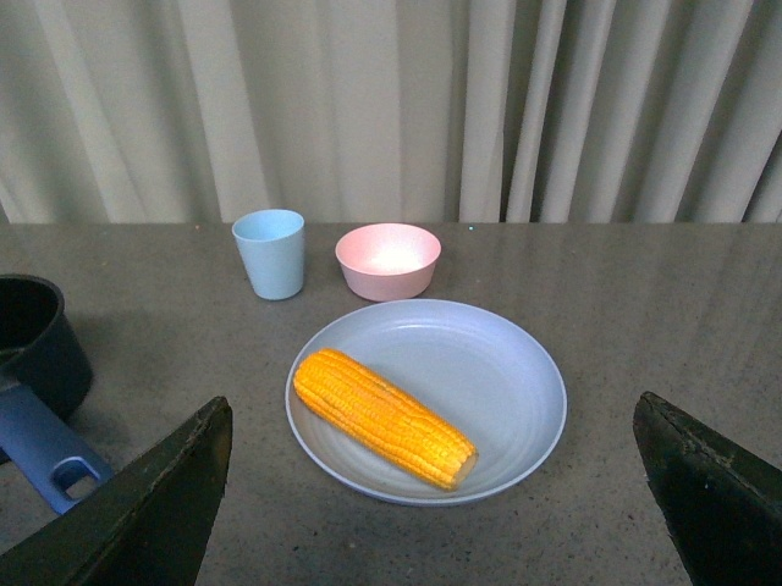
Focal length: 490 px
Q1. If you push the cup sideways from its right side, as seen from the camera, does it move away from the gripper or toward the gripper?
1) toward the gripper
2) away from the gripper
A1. 2) away from the gripper

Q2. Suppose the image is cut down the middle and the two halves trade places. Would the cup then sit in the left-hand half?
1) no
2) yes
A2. 1) no

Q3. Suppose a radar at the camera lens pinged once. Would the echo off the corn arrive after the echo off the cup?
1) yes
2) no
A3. 2) no

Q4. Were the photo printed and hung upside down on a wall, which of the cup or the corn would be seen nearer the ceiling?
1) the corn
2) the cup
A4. 1) the corn

